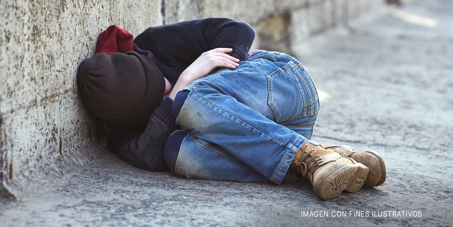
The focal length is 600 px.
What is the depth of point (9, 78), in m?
1.414
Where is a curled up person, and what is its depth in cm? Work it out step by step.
Position in the image: (218, 111)
Endpoints: (82, 63), (383, 168)
Apparent span = √((383 - 82)² + (168 - 63)²) = 319 px
Real span ≈ 88.6 cm
Depth = focal length × real span / apparent span = 600 × 88.6 / 319 = 166.6 cm
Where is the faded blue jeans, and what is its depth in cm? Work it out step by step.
Position in the image: (246, 121)
Endpoints: (171, 166), (311, 82)
Apparent span = √((311 - 171)² + (166 - 82)²) = 163 px
Real span ≈ 44.7 cm
Depth = focal length × real span / apparent span = 600 × 44.7 / 163 = 164.5 cm
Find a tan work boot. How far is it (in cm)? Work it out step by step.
Position in the image: (328, 170)
Endpoints: (295, 155), (362, 185)
Apparent span = √((362 - 295)² + (185 - 155)²) = 73 px
Real span ≈ 19.1 cm
Depth = focal length × real span / apparent span = 600 × 19.1 / 73 = 157.0 cm
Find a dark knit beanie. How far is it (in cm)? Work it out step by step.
Position in the image: (121, 87)
Endpoints: (78, 74), (161, 100)
Apparent span = √((161 - 78)² + (100 - 74)²) = 87 px
Real span ≈ 24.2 cm
Depth = focal length × real span / apparent span = 600 × 24.2 / 87 = 166.9 cm
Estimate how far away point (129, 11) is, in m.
1.980
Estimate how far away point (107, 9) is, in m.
1.823
